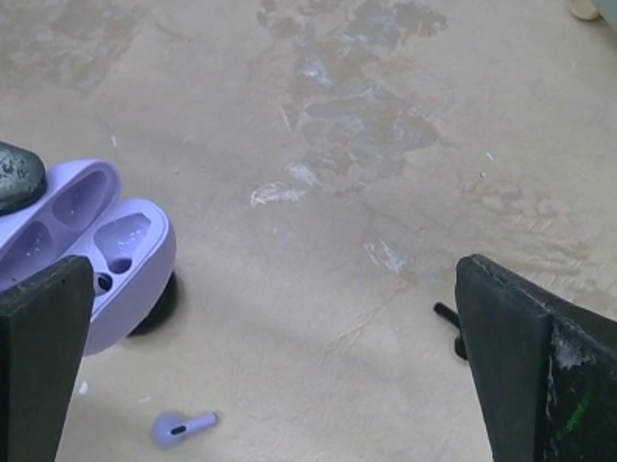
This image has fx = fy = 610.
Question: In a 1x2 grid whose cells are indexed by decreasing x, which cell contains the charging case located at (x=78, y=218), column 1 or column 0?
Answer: column 1

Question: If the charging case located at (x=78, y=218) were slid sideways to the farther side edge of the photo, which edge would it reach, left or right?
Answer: right

